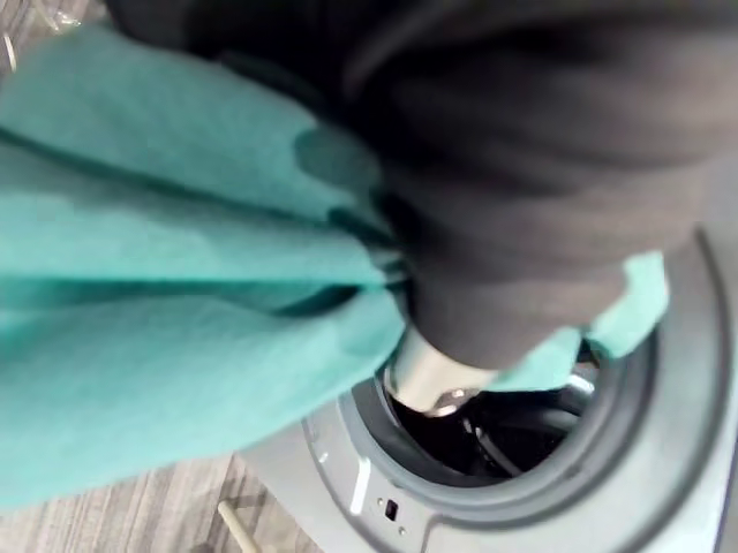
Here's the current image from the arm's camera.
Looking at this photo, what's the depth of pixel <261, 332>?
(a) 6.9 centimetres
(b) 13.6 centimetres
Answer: (a)
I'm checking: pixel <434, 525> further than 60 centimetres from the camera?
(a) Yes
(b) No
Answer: (b)
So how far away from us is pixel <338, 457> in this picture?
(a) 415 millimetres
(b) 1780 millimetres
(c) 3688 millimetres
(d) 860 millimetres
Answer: (a)
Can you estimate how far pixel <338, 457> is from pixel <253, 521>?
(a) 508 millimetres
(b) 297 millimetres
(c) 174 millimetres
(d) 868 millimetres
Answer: (a)
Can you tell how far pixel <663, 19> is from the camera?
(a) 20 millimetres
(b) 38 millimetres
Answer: (b)
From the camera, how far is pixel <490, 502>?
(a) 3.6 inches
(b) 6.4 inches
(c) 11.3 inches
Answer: (c)
